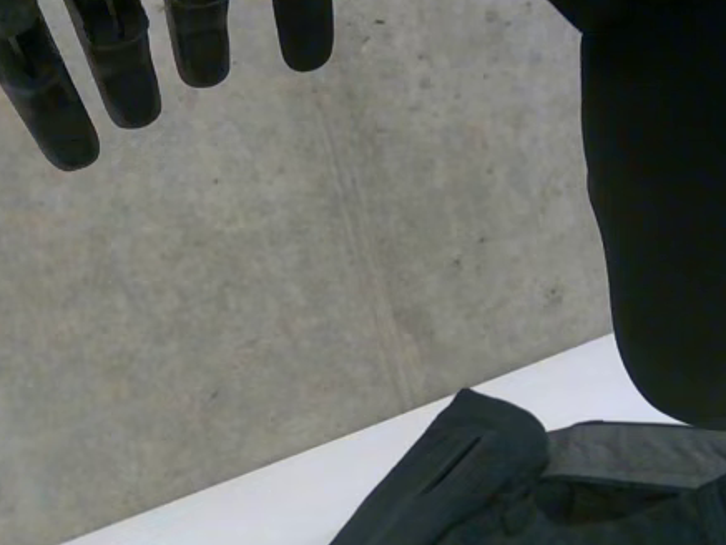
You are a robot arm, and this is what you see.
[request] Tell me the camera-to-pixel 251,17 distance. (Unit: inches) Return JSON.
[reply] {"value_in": 25.9}
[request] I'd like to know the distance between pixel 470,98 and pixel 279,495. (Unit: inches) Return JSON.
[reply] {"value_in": 18.7}
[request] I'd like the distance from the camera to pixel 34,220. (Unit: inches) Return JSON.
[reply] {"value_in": 24.5}
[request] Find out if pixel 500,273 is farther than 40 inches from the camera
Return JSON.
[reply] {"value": false}
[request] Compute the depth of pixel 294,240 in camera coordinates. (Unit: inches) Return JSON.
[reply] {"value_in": 27.7}
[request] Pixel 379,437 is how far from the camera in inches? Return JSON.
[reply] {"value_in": 28.6}
